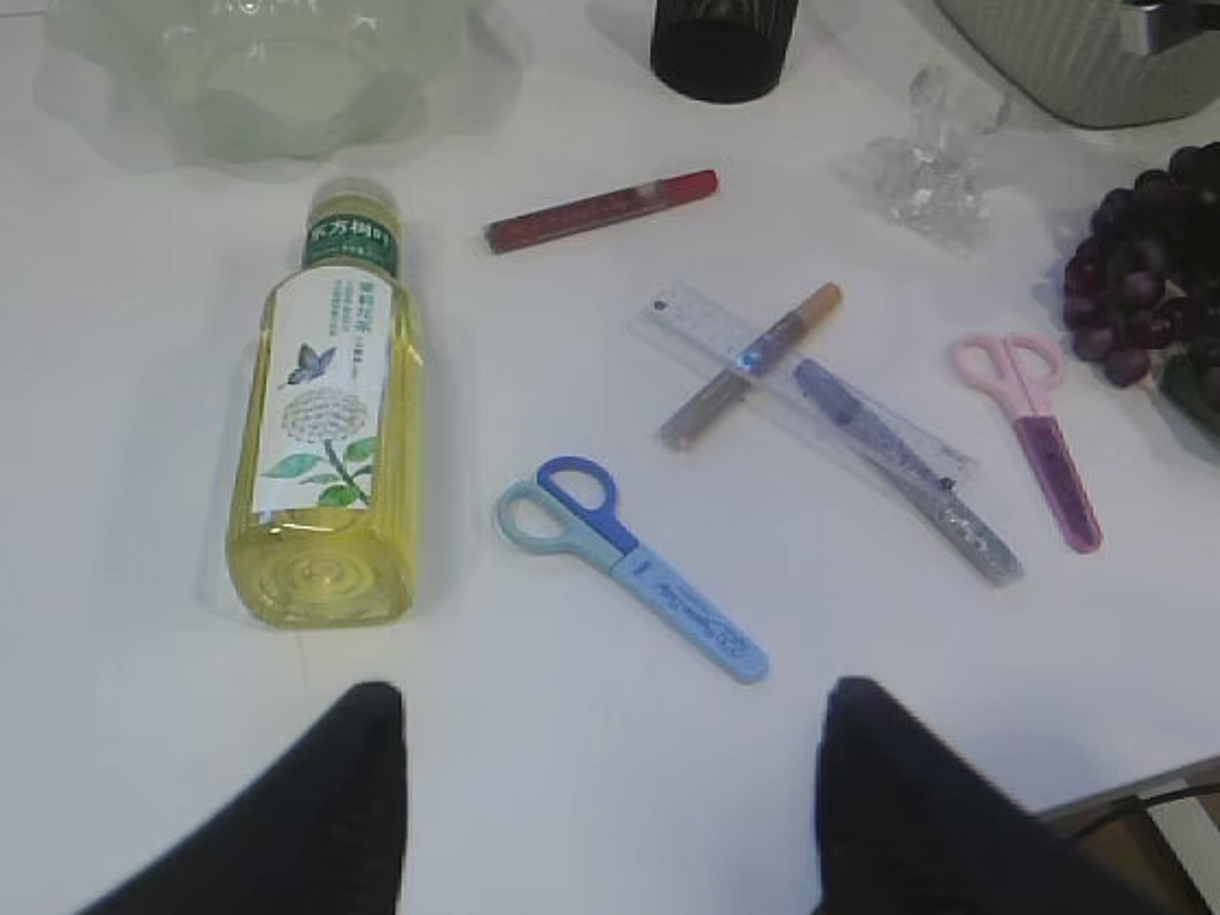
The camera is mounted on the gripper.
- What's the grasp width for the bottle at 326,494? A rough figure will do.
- about 66 millimetres
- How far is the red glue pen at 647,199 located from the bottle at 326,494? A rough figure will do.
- about 275 millimetres
